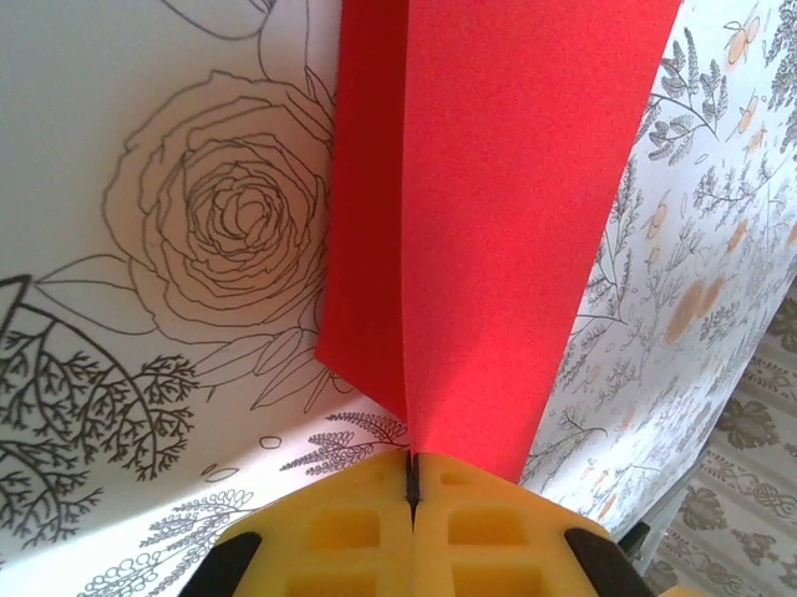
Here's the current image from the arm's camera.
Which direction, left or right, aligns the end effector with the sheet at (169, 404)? The sheet at (169, 404) is positioned to the gripper's left.
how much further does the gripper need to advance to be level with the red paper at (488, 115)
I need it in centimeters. Along the tool axis, the red paper at (488, 115) sits beyond the tool tip by 3 cm.
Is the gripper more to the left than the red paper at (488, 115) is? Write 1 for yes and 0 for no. 1
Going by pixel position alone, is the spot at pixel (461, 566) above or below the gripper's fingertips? In the picture, the spot at pixel (461, 566) is below the gripper's fingertips.
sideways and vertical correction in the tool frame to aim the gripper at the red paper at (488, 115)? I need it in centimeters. The sideways and vertical offset from the gripper's axis to the red paper at (488, 115) is 1 cm to the right and 6 cm up.
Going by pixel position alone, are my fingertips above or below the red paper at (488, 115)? In the image, the fingertips are below the red paper at (488, 115).
